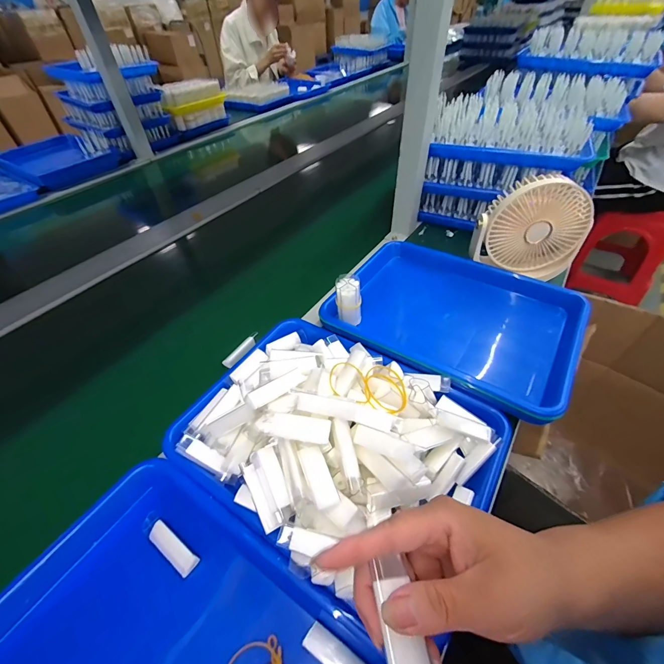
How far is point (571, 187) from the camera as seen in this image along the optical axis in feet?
1.54

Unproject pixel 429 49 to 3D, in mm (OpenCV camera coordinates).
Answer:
(139, -405, 475)

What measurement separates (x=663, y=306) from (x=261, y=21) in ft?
7.89

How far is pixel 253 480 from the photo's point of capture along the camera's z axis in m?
0.31

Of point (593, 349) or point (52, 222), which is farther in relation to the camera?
point (52, 222)

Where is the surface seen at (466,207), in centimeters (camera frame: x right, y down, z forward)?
(28.6, -26.5, 70.3)

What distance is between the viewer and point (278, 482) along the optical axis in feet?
0.99

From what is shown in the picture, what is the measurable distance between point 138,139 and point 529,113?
108.1 centimetres

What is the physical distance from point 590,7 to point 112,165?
214.1cm

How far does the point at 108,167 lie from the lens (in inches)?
39.55

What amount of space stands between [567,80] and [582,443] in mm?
864

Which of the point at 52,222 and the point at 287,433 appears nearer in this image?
the point at 287,433

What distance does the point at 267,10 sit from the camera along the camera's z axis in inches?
62.73

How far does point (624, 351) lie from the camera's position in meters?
0.66

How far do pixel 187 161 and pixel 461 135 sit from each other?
3.352ft

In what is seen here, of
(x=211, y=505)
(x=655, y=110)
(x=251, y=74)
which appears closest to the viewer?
(x=211, y=505)

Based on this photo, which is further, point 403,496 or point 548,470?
point 548,470

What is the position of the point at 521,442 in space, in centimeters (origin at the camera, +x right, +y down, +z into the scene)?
(29.2, 17.1, 51.0)

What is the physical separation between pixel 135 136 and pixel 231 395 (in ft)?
3.45

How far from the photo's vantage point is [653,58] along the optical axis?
29.95 inches

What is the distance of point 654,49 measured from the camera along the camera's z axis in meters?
0.75

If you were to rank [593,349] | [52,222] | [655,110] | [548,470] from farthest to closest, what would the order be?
[52,222]
[655,110]
[548,470]
[593,349]

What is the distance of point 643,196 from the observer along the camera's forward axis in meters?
1.25
